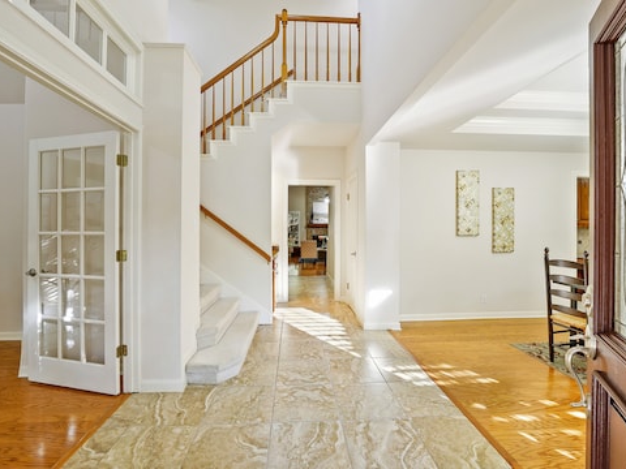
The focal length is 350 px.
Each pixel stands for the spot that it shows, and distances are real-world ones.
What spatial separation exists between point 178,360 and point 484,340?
317 cm

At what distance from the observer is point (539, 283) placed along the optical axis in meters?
4.86

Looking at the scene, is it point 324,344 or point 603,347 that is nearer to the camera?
point 603,347

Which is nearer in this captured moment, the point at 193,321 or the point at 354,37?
the point at 193,321

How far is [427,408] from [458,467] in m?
0.57

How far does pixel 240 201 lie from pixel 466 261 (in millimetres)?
3182

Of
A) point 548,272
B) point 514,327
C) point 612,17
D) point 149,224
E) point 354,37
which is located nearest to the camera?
point 612,17

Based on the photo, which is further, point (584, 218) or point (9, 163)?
point (584, 218)

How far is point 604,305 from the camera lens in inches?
39.5

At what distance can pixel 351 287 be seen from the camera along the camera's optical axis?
5.28 m

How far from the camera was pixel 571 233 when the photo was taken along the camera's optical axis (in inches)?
191

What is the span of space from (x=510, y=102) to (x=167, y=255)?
11.2 ft

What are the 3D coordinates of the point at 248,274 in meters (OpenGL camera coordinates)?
(-0.84, -0.52, -4.51)

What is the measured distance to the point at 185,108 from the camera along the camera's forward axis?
2689mm

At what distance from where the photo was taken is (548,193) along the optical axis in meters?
4.85

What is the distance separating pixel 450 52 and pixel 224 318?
299 cm

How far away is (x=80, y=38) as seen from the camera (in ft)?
6.27

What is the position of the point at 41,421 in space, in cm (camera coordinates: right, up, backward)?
(-174, -120, -222)

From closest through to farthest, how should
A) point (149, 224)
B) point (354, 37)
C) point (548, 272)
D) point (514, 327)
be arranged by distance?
point (149, 224), point (548, 272), point (514, 327), point (354, 37)

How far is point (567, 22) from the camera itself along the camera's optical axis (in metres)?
1.75

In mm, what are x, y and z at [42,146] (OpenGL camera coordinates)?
(-2100, 682, -2686)

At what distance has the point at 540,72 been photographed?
7.70 feet

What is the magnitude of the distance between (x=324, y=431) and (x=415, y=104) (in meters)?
2.47
